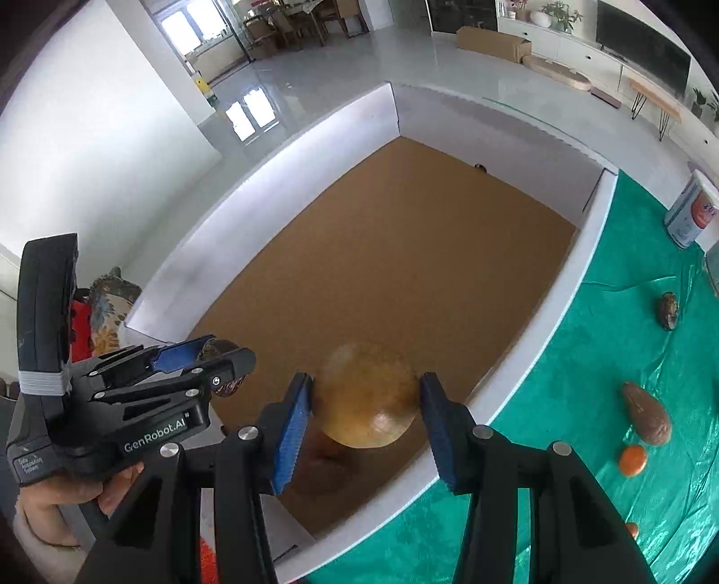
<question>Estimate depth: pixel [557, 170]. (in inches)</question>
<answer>8.4</answer>
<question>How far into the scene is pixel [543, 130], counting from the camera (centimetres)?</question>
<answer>19.3</answer>
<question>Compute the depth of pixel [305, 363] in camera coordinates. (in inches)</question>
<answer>10.3</answer>
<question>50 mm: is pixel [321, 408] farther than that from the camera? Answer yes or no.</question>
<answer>yes</answer>
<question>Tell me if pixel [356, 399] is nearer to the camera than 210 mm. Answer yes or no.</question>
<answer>yes</answer>
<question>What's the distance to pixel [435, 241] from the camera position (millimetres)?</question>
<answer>276</answer>
